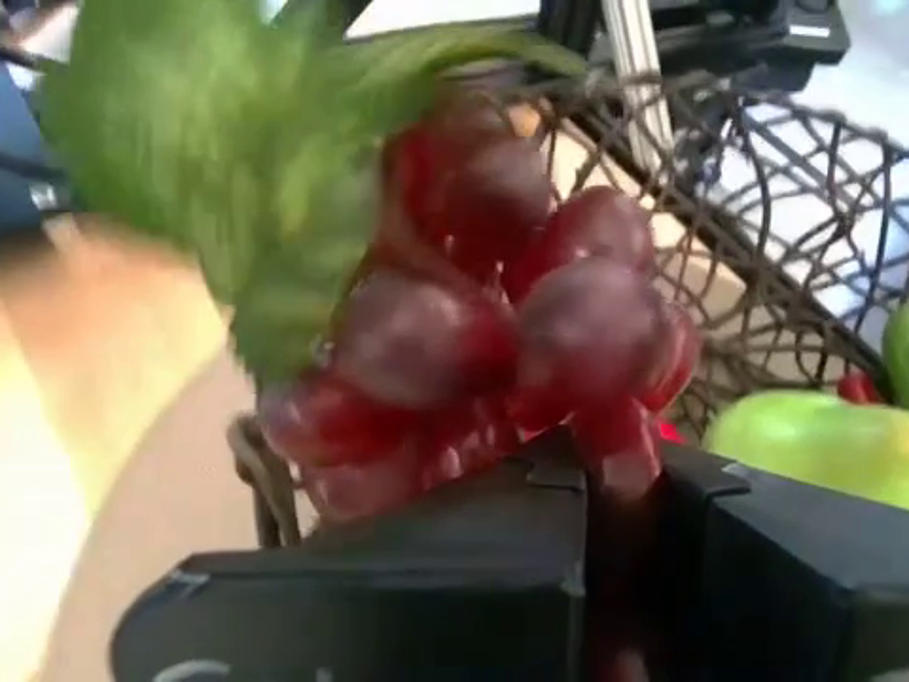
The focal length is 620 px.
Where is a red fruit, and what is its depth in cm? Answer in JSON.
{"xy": [425, 340], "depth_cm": 8.5}
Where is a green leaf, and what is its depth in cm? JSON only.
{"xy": [218, 116], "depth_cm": 8.6}
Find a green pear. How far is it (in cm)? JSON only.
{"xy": [868, 451], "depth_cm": 19.0}
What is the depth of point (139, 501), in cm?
22.3
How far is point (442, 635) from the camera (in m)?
0.037
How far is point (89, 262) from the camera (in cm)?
28.7
